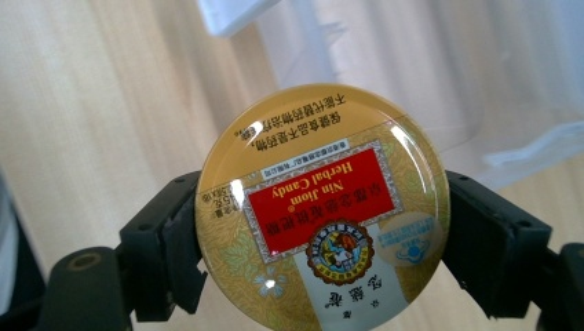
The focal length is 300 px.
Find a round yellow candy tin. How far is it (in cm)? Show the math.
Pixel: (322, 207)
Edge pixels: (196, 207), (448, 207)
Size in pixels = 448 - 196 = 252 px
Physical size: about 6.6 cm
Distance = focal length * physical size / size in pixels = 300 * 6.6 / 252 = 7.9 cm
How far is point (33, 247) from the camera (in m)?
0.193
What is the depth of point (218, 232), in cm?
7.7
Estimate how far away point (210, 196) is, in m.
0.077
